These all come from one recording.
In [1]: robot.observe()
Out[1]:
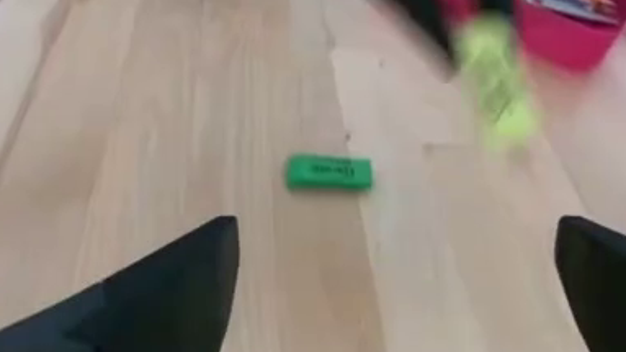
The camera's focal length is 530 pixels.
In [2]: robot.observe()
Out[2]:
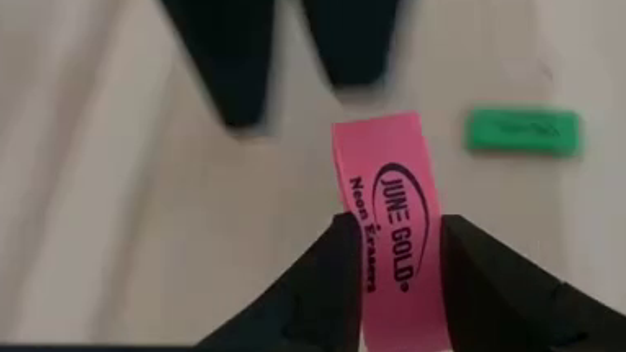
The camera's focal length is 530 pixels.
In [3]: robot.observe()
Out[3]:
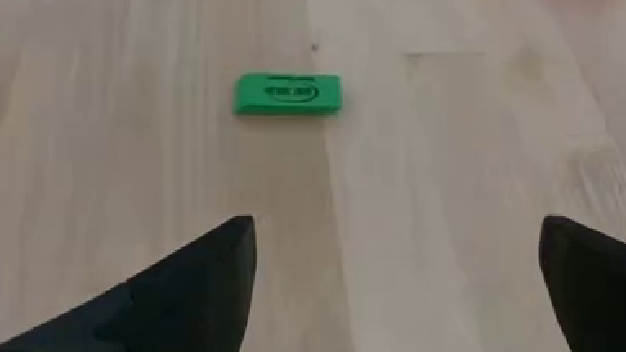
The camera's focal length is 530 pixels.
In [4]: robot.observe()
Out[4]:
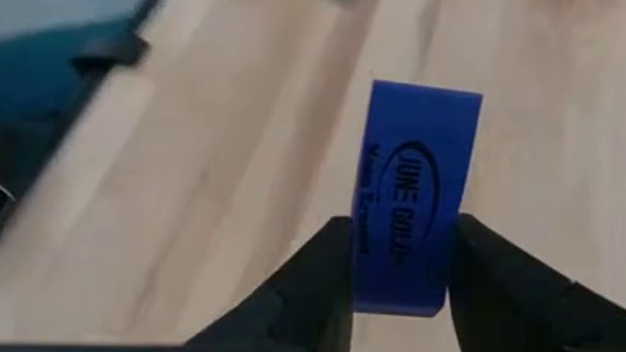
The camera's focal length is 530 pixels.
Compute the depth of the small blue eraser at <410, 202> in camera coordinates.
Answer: In camera coordinates, the small blue eraser at <410, 202> has a depth of 99 mm.
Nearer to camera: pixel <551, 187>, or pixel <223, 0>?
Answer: Checking pixel <551, 187> against pixel <223, 0>, the one with less depth is pixel <551, 187>.
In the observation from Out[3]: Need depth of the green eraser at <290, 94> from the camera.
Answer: The camera's distance to the green eraser at <290, 94> comes out to 243 mm.
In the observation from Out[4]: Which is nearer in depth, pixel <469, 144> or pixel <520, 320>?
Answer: Of pixel <469, 144> and pixel <520, 320>, the one in front from the camera's view is pixel <520, 320>.
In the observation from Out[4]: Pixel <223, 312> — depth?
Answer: Judging by eye, pixel <223, 312> is 291 mm from the camera.
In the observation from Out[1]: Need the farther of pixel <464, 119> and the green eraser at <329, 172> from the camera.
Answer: Between pixel <464, 119> and the green eraser at <329, 172>, the one lying at greater depth is pixel <464, 119>.
